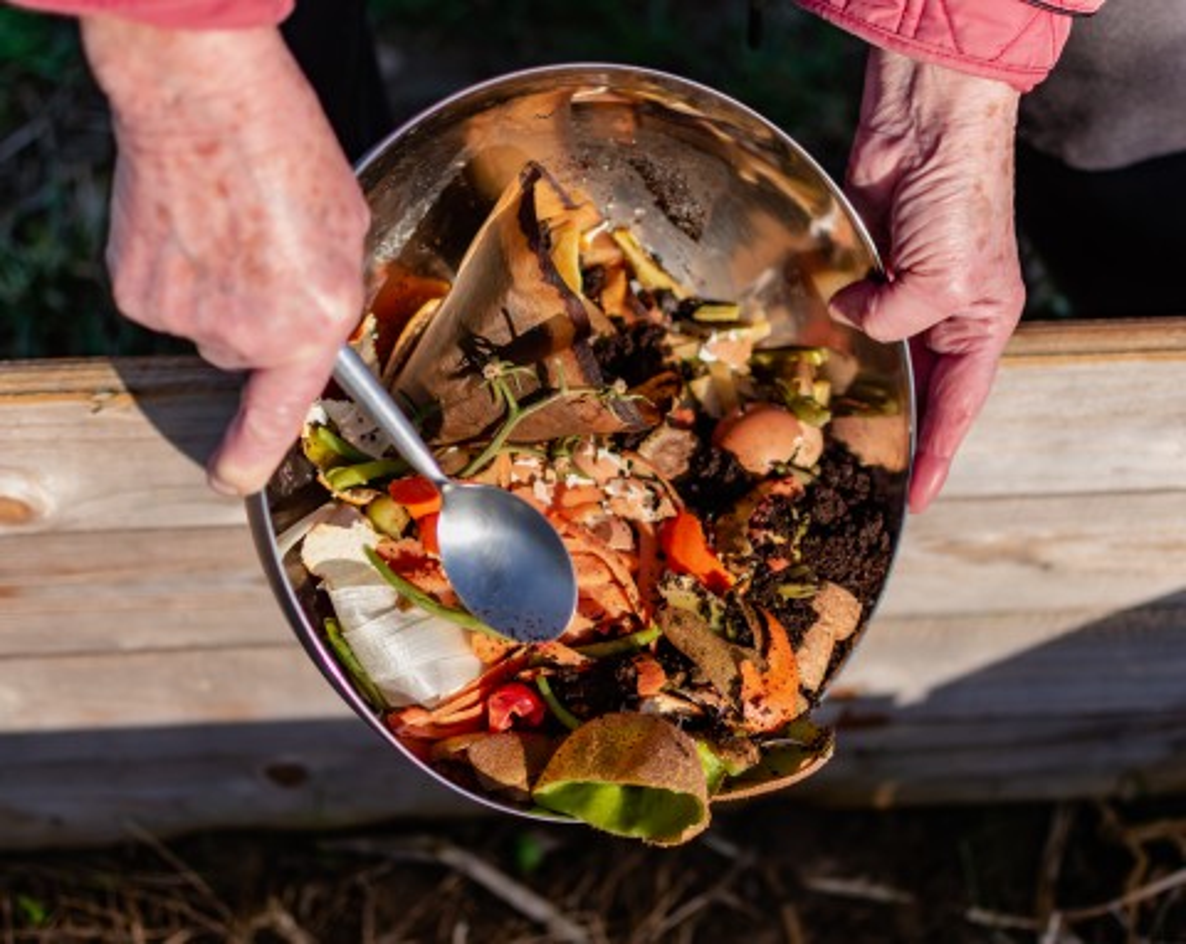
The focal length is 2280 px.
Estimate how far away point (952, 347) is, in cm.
80.0
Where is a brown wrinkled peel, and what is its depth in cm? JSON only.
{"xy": [515, 327], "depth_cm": 76.6}
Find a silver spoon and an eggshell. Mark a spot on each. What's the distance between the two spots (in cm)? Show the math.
Silver spoon: at (480, 530), depth: about 75.1 cm
Eggshell: at (767, 438), depth: about 79.0 cm
Gap in the image plane: about 10.2 cm
Depth gap = 79.0 - 75.1 = 3.9 cm
Distance = sqrt(gap in the image plane^2 + depth gap^2) = sqrt(10.2^2 + 3.9^2) = 10.9 cm
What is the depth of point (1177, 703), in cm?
103.4
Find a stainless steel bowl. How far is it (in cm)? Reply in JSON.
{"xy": [641, 184], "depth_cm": 81.7}
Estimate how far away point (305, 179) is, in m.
0.650
